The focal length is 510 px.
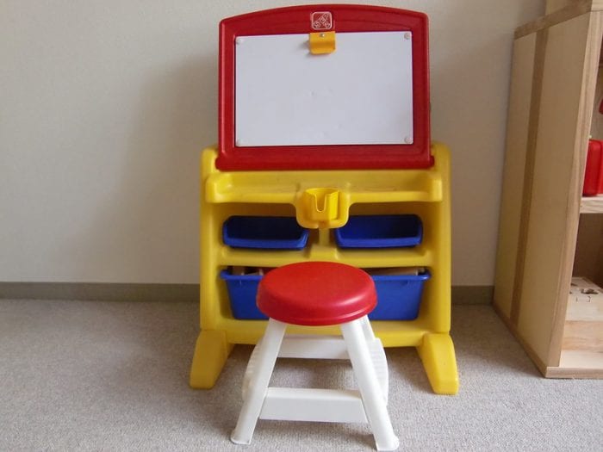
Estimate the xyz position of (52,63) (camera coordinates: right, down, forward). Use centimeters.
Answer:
(-61, -40, 124)

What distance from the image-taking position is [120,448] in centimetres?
82

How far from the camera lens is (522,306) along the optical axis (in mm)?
1109

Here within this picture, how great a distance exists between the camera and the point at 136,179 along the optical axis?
129cm

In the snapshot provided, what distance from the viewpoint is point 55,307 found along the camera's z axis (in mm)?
1347

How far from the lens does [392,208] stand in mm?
1114

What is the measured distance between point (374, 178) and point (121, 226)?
696mm

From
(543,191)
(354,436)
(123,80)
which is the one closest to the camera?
(354,436)

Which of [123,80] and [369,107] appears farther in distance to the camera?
[123,80]

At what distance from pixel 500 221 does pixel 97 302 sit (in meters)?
1.07

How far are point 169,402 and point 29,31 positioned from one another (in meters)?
0.94

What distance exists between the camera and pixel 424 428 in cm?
85

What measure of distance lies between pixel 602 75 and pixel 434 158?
1.48 feet

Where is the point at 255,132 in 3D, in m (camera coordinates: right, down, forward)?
(-0.10, -0.20, 1.06)

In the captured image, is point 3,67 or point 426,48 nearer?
point 426,48

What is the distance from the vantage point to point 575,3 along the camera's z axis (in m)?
0.88

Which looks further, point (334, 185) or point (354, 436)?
point (334, 185)

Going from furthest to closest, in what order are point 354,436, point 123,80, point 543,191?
point 123,80 > point 543,191 > point 354,436

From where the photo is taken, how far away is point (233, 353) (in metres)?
1.11

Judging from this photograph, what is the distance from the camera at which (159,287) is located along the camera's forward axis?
4.47 feet

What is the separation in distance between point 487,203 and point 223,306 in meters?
0.69

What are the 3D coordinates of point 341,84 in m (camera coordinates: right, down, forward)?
(0.08, -0.29, 1.05)

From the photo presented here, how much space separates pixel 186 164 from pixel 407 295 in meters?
0.63
